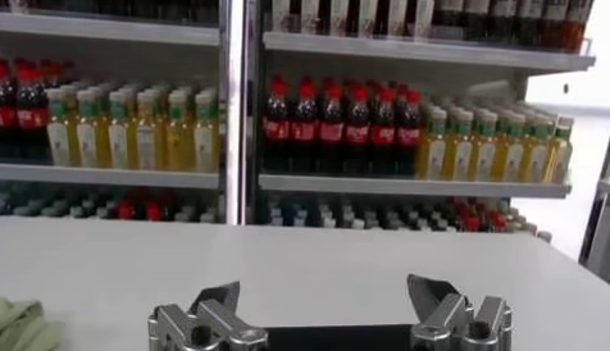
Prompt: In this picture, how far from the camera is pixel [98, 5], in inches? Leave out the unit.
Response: 41.5

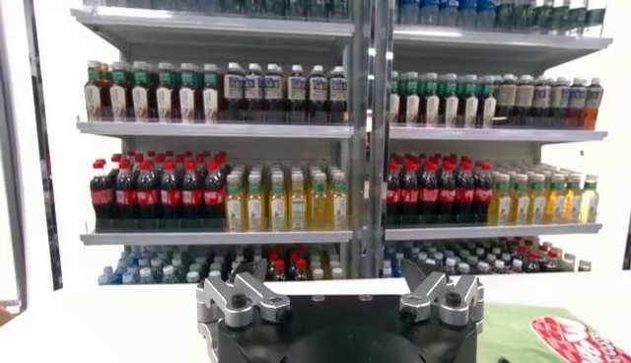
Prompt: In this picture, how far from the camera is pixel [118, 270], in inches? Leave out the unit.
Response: 46.2

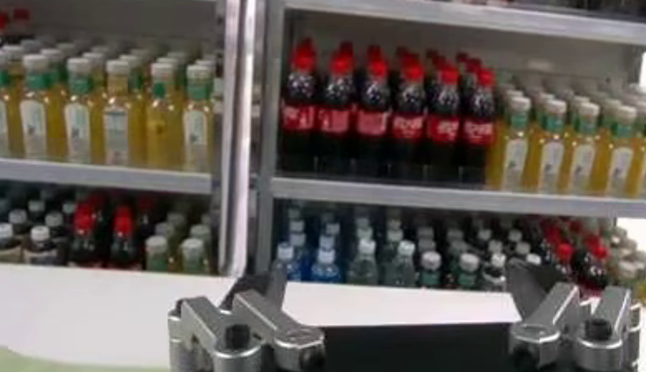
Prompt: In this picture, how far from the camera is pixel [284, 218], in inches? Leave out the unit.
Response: 50.6

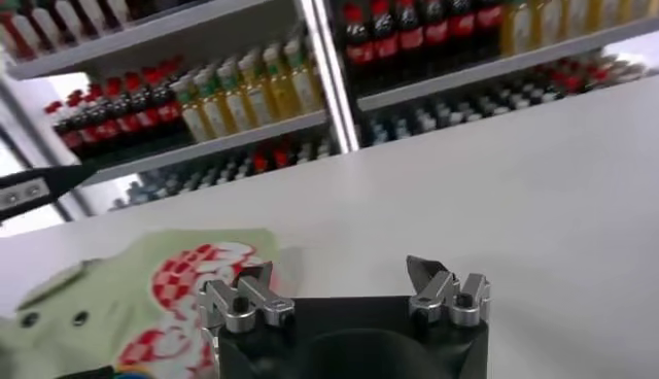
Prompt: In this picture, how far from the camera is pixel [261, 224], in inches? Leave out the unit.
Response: 16.2

